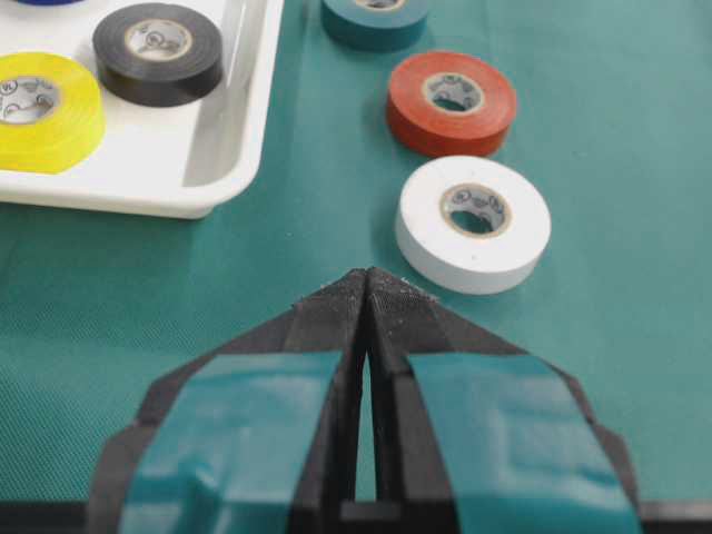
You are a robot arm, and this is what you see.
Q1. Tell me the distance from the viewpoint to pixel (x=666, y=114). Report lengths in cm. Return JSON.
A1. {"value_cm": 36.3}

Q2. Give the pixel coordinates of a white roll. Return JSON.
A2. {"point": [423, 228]}

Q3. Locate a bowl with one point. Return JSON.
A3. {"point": null}

